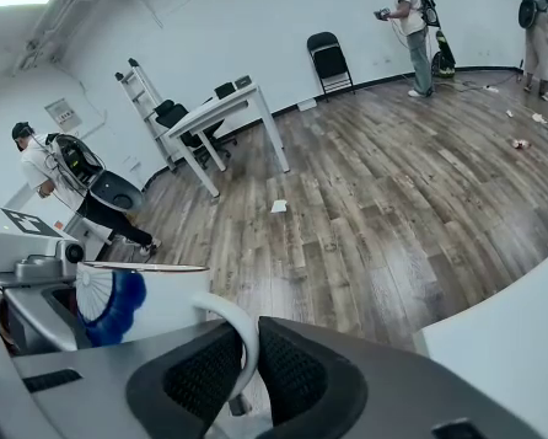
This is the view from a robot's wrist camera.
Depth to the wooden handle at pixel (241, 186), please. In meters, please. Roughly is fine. Can't see any wooden handle.
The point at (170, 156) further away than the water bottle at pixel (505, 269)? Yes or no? Not in frame.
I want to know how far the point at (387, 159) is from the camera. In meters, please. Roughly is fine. Approximately 1.3 m.
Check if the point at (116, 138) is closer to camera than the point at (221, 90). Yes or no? No.
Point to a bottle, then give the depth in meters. Not found.
